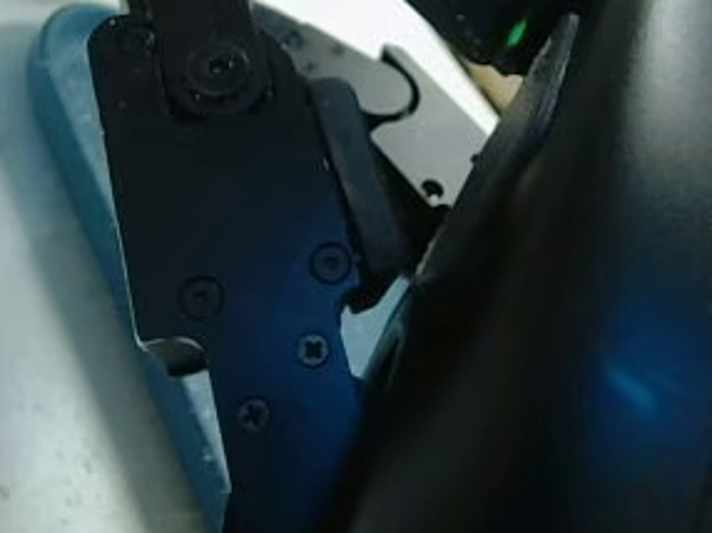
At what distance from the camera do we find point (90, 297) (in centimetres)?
20.3

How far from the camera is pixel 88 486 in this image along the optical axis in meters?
0.18

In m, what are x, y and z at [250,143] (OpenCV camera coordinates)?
(-0.012, -0.014, 0.083)

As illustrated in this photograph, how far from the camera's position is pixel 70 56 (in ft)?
0.71

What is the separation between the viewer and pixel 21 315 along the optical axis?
183 mm

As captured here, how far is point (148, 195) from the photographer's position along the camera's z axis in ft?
0.27

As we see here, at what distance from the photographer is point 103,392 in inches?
7.61

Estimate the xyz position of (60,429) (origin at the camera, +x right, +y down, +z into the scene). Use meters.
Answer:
(-0.066, 0.036, 0.179)

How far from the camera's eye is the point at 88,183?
0.20 meters

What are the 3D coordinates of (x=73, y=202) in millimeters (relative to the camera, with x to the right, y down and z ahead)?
(-79, -18, 211)

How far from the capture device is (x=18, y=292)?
18.5 centimetres

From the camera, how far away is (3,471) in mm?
164
